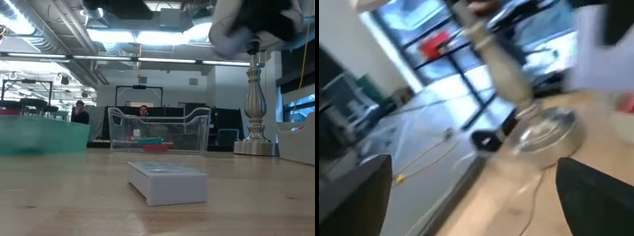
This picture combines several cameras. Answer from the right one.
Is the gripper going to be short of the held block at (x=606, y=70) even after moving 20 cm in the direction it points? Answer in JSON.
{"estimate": false}
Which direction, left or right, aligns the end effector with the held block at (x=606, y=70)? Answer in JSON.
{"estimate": "right"}
